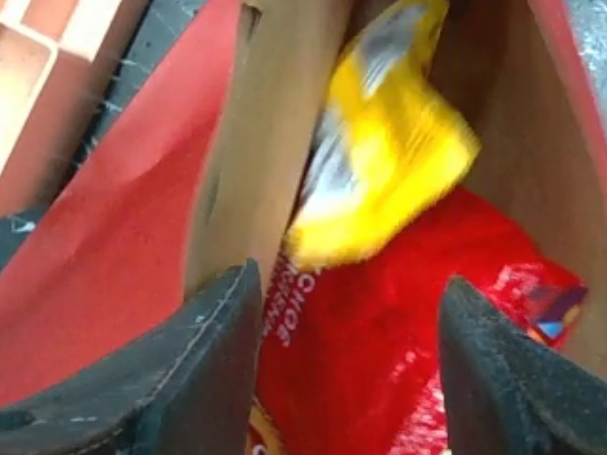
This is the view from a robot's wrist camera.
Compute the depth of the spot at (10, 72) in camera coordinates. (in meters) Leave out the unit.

0.391

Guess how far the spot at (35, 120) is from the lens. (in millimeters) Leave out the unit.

322

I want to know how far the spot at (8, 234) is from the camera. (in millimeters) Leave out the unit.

404

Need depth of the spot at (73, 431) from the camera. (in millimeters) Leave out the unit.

72

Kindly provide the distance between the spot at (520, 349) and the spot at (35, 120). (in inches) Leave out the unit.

10.7

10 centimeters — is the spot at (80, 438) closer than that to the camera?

Yes.

